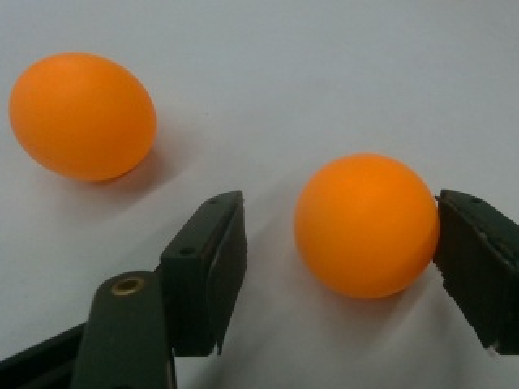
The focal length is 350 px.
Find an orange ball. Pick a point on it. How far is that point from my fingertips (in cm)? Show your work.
Where the fingertips would meet: pixel (336, 218), depth ≈ 11.4 cm
Orange ball: pixel (80, 106), depth ≈ 10.0 cm
Forward = object depth - fingertip depth = 10.0 - 11.4 = -1.4 cm
Right of the fingertips ≈ -7.4 cm
Down from the fingertips ≈ -3.3 cm
Distance = √(forward² + right² + down²) = √((-1.4)² + (-7.4)² + (-3.3)²) = 8.2 cm
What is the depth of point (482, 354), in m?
0.103
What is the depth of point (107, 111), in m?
0.103
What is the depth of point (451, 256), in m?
0.086
